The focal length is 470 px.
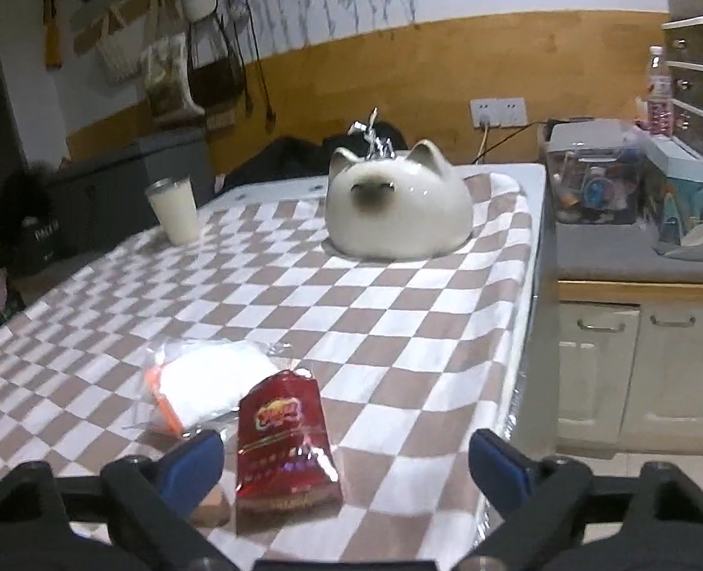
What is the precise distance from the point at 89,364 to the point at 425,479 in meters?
0.37

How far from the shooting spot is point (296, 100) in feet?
4.98

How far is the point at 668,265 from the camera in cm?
78.2

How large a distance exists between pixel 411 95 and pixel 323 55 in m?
0.32

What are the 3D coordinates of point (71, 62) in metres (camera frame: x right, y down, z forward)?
(-1.358, -1.123, 1.804)

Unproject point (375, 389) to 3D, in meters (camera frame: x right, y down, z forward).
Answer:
(0.016, 0.070, 0.311)

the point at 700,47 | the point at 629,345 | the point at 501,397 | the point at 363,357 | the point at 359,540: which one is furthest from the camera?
the point at 629,345

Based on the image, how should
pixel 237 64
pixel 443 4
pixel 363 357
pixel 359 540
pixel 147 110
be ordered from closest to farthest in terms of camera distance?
pixel 359 540 < pixel 363 357 < pixel 443 4 < pixel 237 64 < pixel 147 110

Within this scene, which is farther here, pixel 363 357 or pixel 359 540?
pixel 363 357

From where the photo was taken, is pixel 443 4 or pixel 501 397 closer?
pixel 501 397

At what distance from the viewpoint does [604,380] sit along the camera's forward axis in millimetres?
919

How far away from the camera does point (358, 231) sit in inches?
19.85

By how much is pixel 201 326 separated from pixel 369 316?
17.4 centimetres

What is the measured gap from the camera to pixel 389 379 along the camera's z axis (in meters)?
0.32

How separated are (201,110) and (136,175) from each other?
1.131 ft

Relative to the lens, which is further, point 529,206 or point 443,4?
point 443,4

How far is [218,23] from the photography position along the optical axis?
1464 mm

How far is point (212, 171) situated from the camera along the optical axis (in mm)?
1732

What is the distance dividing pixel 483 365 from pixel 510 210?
28.7 cm

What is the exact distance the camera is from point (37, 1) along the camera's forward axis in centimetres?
167.5

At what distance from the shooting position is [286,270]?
0.53 meters

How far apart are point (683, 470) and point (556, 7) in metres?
1.30

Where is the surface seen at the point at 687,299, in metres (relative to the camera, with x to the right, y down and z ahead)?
(0.675, 0.014, 0.763)
